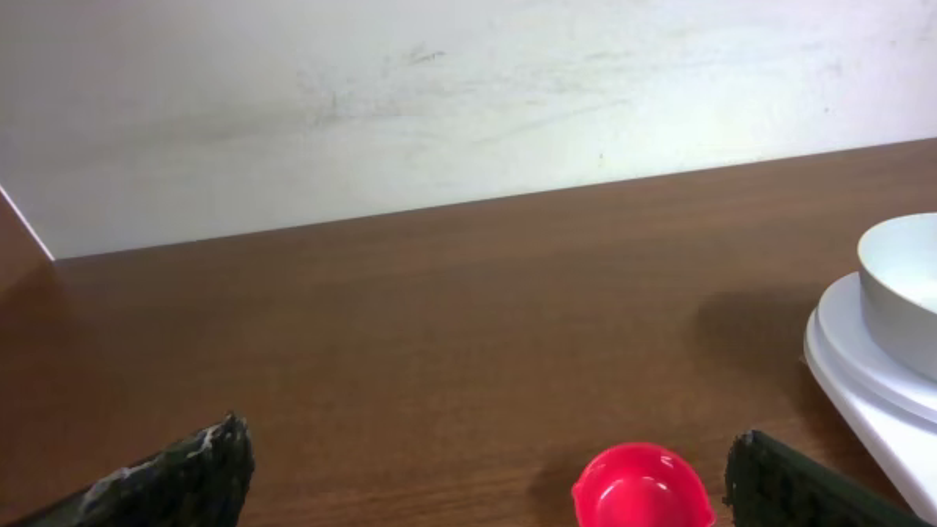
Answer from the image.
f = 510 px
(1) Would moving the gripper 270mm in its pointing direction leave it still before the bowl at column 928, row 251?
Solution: No.
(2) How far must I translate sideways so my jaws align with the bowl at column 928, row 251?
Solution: 255mm to the right.
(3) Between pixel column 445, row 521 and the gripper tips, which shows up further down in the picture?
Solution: Pixel column 445, row 521.
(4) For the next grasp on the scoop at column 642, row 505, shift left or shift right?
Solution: Right.
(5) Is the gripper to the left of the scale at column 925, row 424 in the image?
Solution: Yes.
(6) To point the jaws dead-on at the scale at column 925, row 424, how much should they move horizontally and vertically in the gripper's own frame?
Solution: 209mm to the right, 102mm down.
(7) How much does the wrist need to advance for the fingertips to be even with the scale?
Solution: 119mm.
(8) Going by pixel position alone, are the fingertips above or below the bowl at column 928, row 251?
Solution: Below.
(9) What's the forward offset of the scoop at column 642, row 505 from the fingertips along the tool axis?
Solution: 99mm.
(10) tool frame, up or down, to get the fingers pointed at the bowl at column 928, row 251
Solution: Down.
